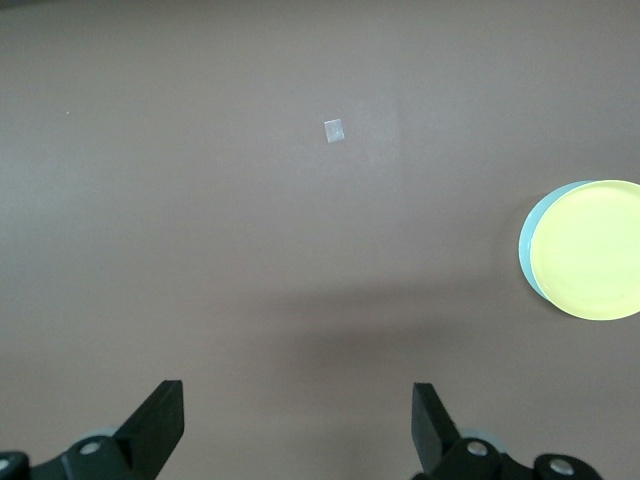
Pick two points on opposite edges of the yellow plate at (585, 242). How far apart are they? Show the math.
True size: about 18.0 cm
Edges: (585, 185), (585, 318)
Size in the image = 318 - 185 = 133 px
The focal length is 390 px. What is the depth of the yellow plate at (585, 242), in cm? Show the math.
Distance from the camera = focal length * true size / size in the image = 390 * 18.0 / 133 = 52.8 cm
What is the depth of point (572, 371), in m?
0.557
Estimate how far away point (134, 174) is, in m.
0.594
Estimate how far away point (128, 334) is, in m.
0.635
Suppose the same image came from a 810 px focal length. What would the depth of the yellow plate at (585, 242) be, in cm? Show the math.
Distance from the camera = focal length * true size / size in the image = 810 * 18.0 / 133 = 109.6 cm
